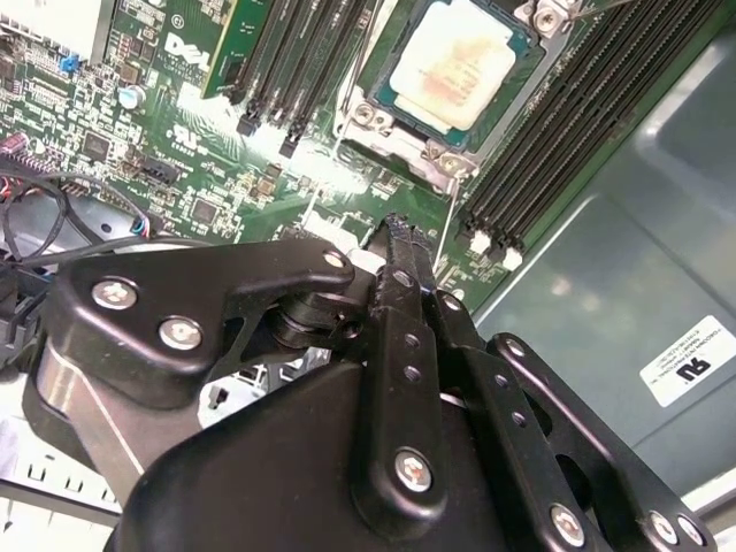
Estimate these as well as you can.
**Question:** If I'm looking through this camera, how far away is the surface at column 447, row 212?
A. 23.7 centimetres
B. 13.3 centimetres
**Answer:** A. 23.7 centimetres

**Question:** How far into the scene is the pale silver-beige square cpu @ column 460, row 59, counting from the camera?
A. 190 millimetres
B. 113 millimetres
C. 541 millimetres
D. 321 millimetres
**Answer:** A. 190 millimetres

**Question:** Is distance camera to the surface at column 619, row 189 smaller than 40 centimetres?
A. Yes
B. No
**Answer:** A. Yes

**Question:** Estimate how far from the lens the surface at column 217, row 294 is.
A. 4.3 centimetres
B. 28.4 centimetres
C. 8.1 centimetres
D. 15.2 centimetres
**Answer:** C. 8.1 centimetres

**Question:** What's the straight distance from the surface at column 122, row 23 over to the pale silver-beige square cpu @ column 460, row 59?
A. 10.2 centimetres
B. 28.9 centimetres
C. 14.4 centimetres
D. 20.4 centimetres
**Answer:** C. 14.4 centimetres

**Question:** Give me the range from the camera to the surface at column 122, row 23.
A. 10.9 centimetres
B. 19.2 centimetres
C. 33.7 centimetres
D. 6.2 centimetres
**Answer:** B. 19.2 centimetres

